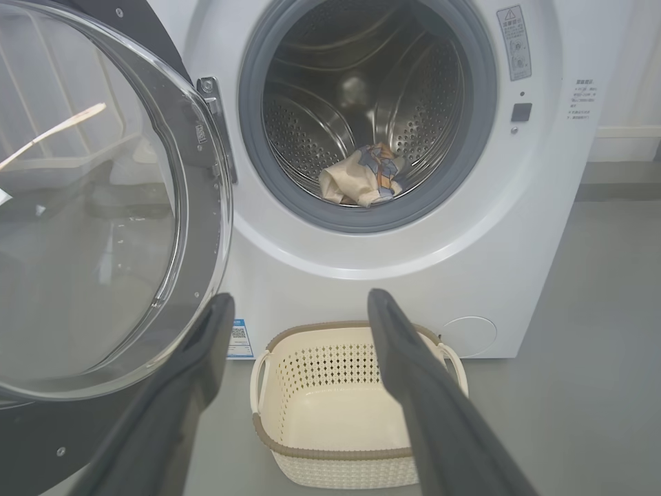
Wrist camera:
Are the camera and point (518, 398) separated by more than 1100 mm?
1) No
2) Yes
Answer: 1) No
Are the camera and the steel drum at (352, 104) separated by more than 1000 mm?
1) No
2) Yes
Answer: 1) No
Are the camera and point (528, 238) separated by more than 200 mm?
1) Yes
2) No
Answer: 1) Yes
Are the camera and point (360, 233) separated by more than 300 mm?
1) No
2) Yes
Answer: 2) Yes
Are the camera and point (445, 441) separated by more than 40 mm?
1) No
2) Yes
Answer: 2) Yes
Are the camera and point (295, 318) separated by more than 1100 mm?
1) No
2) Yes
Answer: 1) No
